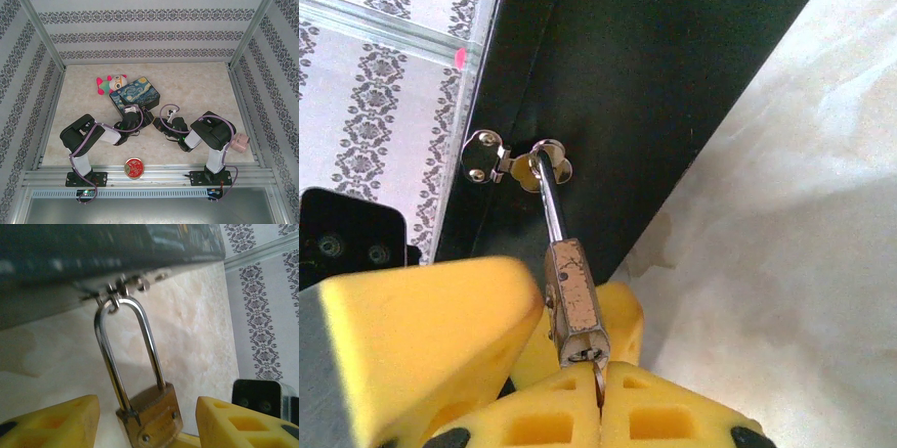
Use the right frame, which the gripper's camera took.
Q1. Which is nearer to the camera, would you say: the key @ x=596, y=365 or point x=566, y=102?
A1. the key @ x=596, y=365

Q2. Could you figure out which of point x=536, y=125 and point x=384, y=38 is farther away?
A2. point x=384, y=38

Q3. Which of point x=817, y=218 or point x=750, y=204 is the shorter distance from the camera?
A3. point x=817, y=218

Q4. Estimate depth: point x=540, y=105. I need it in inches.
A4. approx. 5.1 in

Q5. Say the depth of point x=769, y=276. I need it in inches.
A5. approx. 4.6 in

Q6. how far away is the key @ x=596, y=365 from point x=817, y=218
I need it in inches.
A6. approx. 2.7 in

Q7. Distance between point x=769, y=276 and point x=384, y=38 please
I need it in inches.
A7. approx. 31.4 in

